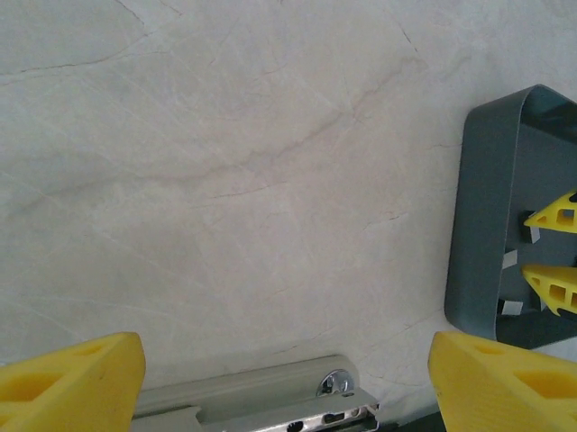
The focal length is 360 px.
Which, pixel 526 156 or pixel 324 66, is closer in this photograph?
pixel 324 66

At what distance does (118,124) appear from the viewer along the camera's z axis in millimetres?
142

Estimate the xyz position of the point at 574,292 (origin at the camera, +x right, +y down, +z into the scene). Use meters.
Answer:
(0.194, 0.050, 0.233)

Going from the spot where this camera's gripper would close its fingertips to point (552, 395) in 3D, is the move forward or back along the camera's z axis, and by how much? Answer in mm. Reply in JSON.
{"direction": "back", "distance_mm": 24}

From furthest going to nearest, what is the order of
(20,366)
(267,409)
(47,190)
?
(267,409) → (47,190) → (20,366)

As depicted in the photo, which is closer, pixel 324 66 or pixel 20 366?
pixel 20 366

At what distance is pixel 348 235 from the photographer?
21.0cm

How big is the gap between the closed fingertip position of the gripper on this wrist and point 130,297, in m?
0.087

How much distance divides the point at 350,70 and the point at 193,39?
0.297 feet

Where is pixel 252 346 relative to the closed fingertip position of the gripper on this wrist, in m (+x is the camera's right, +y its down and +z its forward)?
(-0.017, 0.032, 0.090)

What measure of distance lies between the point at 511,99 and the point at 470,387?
0.722 feet

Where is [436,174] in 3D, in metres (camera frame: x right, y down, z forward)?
(0.108, -0.030, 0.248)

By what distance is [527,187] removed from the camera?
0.309 meters

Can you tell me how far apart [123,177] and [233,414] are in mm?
129

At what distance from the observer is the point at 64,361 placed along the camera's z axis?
0.240ft

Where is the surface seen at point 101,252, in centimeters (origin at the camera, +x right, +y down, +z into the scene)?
(-7.4, 1.4, 14.3)

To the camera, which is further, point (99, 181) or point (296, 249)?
point (296, 249)

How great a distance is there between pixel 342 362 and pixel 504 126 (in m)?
0.184

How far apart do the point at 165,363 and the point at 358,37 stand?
0.655ft

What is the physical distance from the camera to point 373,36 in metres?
0.207

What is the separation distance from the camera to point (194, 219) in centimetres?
16.1

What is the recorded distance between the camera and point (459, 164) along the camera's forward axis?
0.260 meters

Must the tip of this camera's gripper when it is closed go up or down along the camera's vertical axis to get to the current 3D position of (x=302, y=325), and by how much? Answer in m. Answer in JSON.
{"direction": "down", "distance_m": 0.025}

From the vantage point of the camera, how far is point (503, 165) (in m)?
0.228

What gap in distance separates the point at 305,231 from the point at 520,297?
0.820 ft

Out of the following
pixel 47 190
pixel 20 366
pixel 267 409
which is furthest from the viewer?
pixel 267 409

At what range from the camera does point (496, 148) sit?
0.765 feet
